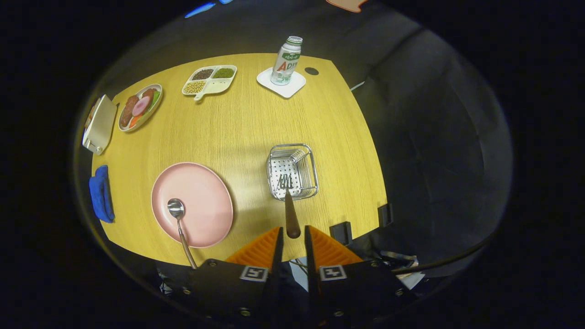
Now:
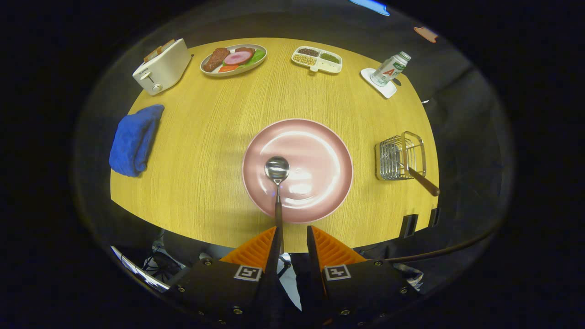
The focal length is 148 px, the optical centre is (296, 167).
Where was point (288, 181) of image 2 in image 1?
[186, 216]
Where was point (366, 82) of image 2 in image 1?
[263, 86]
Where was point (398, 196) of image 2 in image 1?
[313, 208]
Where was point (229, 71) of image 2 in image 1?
[135, 125]
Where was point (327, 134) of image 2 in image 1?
[203, 170]
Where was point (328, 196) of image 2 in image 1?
[220, 226]
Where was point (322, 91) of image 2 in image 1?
[207, 118]
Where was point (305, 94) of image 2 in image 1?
[190, 129]
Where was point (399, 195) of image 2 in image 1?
[314, 207]
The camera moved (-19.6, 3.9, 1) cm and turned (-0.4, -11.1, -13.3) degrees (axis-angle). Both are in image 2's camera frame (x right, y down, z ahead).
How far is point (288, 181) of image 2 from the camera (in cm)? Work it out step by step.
Match in image 1: (186, 216)
Lens distortion: too large to triangulate
Depth: about 26.8 cm
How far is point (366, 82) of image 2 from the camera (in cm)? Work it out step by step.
Match in image 1: (263, 86)
Lens distortion: too large to triangulate
Depth: about 37.3 cm
